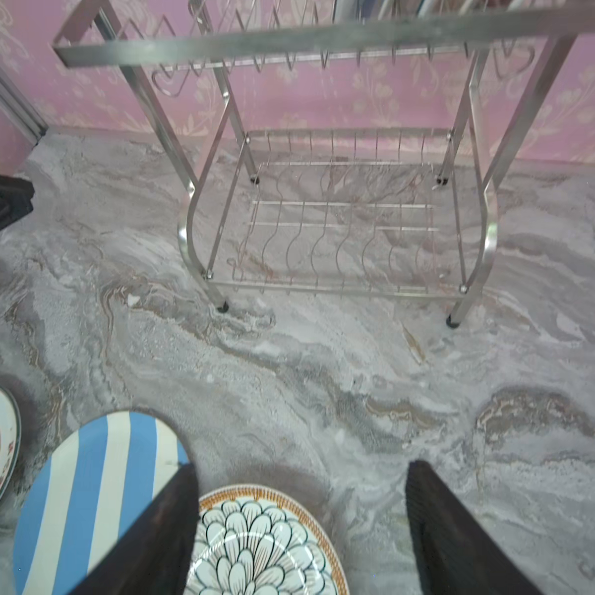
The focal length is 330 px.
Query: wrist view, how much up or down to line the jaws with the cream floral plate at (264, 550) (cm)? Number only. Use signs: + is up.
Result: -28.7
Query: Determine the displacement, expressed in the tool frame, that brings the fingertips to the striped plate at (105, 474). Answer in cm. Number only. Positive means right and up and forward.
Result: -22.6, -26.9, 19.9
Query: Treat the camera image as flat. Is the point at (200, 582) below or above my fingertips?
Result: Below.
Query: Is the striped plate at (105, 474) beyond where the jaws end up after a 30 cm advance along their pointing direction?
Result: No.
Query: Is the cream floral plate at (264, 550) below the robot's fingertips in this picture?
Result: Yes.
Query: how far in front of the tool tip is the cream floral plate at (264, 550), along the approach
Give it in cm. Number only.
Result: 13.1
